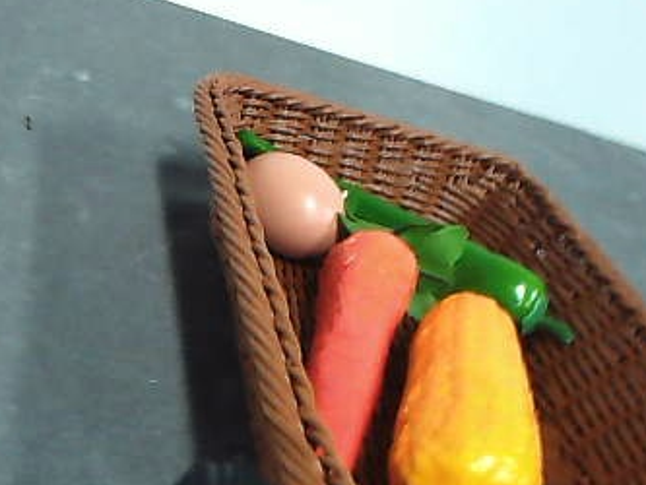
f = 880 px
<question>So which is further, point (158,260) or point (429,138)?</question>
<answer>Point (429,138)</answer>
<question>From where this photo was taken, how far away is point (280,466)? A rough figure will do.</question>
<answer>Approx. 9 inches</answer>
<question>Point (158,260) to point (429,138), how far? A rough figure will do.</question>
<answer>Approx. 7 inches</answer>
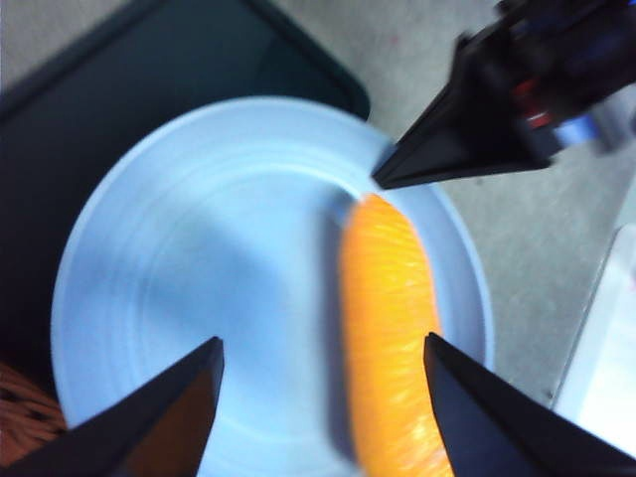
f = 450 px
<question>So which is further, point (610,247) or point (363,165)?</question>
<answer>Point (610,247)</answer>
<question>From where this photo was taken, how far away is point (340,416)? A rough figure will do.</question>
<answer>Approx. 10 inches</answer>
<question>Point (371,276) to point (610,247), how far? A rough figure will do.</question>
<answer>Approx. 11 inches</answer>
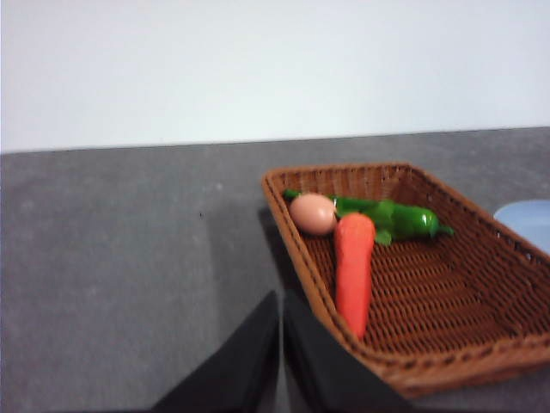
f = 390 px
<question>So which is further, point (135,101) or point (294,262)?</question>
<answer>Point (135,101)</answer>
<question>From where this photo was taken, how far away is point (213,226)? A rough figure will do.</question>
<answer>Approx. 18 inches</answer>
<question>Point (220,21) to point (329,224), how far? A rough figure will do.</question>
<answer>Approx. 17 inches</answer>
